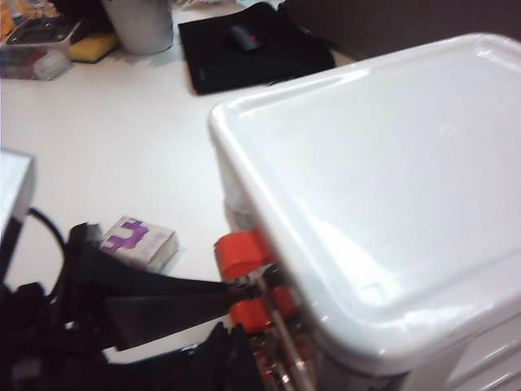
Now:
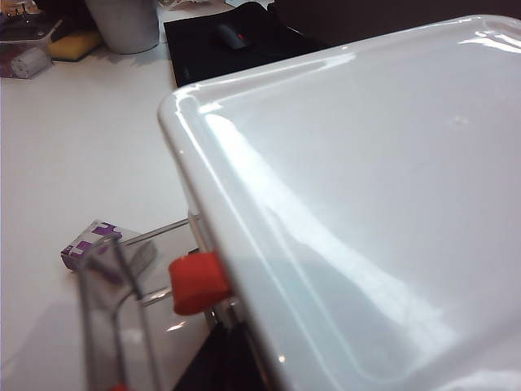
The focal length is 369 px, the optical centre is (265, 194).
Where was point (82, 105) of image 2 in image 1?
[103, 106]
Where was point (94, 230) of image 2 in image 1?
[122, 225]
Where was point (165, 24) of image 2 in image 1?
[180, 25]
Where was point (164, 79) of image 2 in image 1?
[180, 80]
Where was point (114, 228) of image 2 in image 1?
[140, 223]
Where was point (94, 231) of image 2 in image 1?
[122, 226]
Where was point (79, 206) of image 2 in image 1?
[106, 202]
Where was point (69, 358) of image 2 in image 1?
hidden
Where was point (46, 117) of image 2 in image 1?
[70, 118]
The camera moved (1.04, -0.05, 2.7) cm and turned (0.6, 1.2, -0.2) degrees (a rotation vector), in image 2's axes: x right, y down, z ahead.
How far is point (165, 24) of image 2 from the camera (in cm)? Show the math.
Match in image 1: (180, 25)
Lens distortion: small
With the camera's turn undone = (180, 25) rotated by (-0.6, -1.2, 0.2) degrees = (173, 29)
Disparity in x = 173 - 165 = 8 px, too small to triangulate
Depth by eye: about 91.1 cm
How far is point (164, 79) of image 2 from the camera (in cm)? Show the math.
Match in image 1: (180, 80)
Lens distortion: small
With the camera's turn undone = (180, 80) rotated by (-0.6, -1.2, 0.2) degrees = (172, 83)
Disparity in x = 172 - 164 = 8 px, too small to triangulate
Depth by eye: about 73.1 cm
